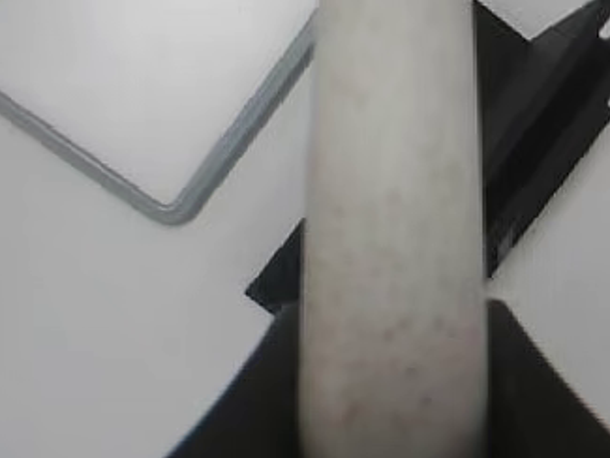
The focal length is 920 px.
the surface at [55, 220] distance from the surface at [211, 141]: 0.072 m
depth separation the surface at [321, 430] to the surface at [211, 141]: 0.302 m
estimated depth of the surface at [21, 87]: 0.389 m
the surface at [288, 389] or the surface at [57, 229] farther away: The surface at [57, 229]
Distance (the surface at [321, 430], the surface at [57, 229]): 0.330 m
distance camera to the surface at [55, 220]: 0.397 m
